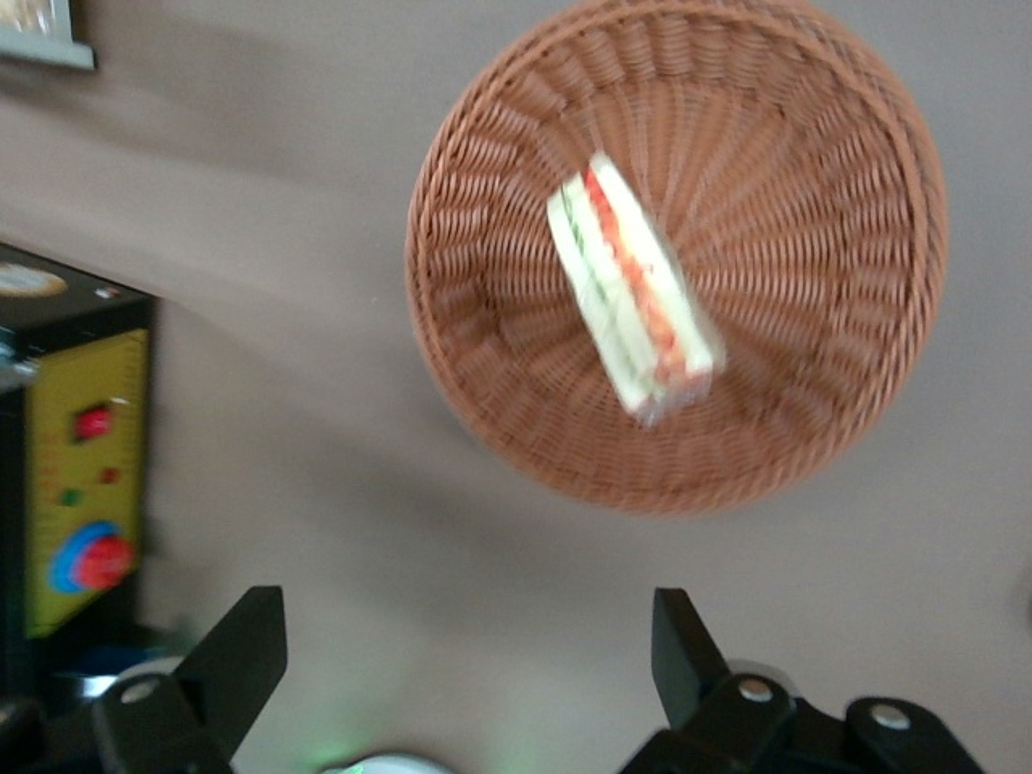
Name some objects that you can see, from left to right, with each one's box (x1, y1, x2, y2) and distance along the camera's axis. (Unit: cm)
1. black yellow control box: [0, 245, 155, 698]; 41.3 cm
2. brown wicker basket: [406, 0, 948, 513]; 35.7 cm
3. wrapped sandwich: [548, 155, 726, 426]; 29.6 cm

